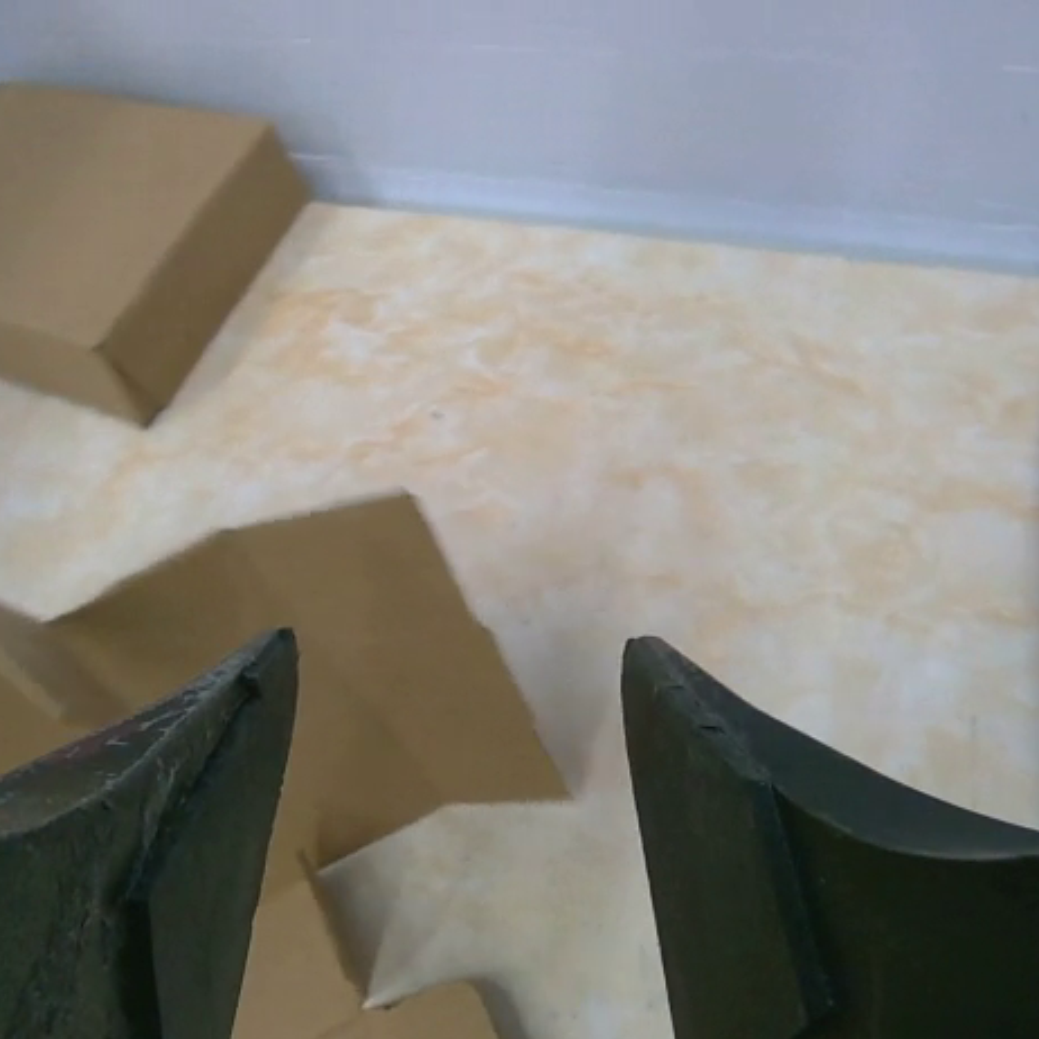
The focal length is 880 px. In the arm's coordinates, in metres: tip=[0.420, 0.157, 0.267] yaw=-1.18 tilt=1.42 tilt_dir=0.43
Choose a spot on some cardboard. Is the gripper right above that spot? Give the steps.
Cardboard: pixel (300, 1028)
Going straight down, the gripper lands at: (601, 902)
Error right in the image ≈ -0.127 m
Error up in the image ≈ -0.045 m
Image right, in the arm's axes = (cos(yaw), sin(yaw)) = (cos(-1.18), sin(-1.18)) = (0.381, -0.925)
Image up, in the arm's axes = (-sin(yaw), cos(yaw)) = (0.925, 0.381)
Move = error right · image right + error up · image up = -0.127 · (0.381, -0.925) + (-0.045) · (0.925, 0.381) = (-0.090, 0.100) m
Target = tip + move = (0.420, 0.157) + (-0.090, 0.100) = (0.330, 0.257) m
Distance to move = √((-0.090)² + 0.100²) = 0.135 m
Lined up (within 0.02 m)? 0.135 ≥ 0.02, so no
